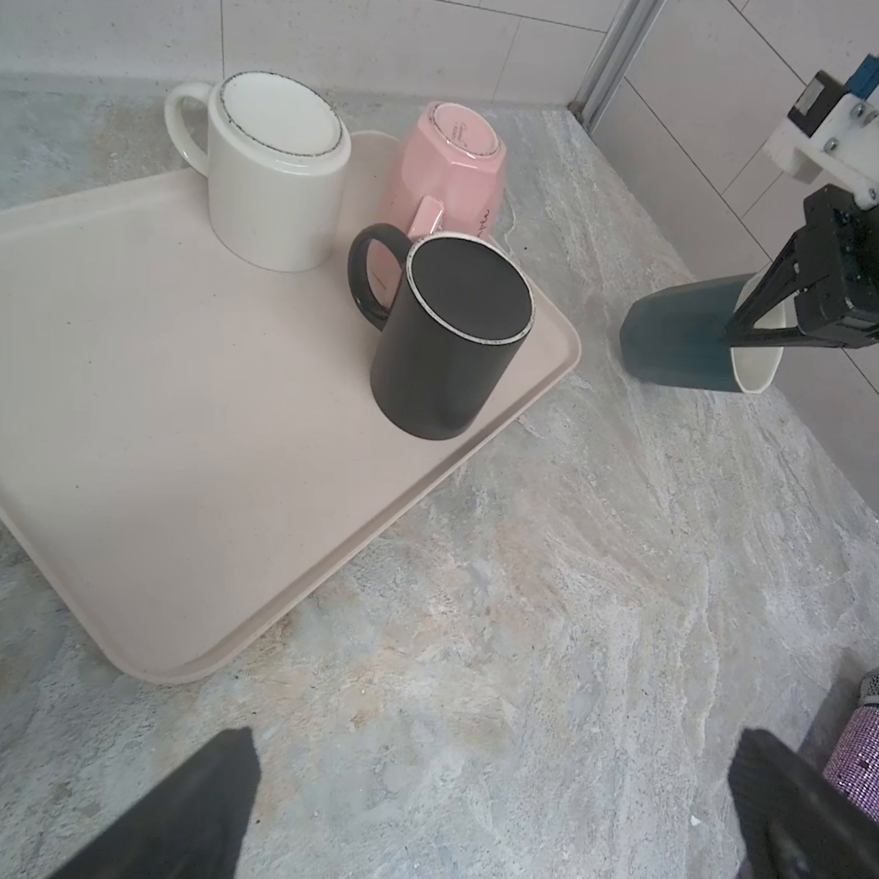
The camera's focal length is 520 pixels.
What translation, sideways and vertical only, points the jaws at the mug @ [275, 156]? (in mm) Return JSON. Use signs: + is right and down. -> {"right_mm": -129, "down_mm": -96}
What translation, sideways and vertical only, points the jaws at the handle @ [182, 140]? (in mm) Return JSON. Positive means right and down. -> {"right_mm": -208, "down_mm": -105}
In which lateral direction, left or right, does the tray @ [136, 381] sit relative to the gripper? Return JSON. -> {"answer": "left"}
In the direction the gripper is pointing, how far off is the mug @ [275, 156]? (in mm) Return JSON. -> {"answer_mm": 277}
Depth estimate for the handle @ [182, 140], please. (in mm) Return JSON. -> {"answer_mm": 341}
